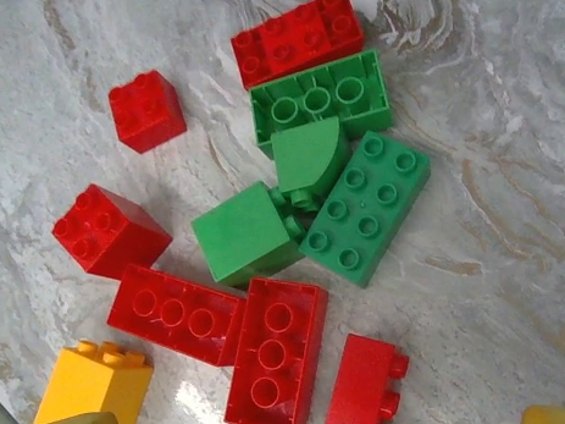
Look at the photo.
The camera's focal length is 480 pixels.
Q1. When the green lego at (358, 221) is moved to the green brick at (344, 88), is the motion up or down in the image?
[1] down
[2] up
A1. 2

Q2. Is the green lego at (358, 221) wider than a width of 21 mm?
[1] No
[2] Yes
A2. 2

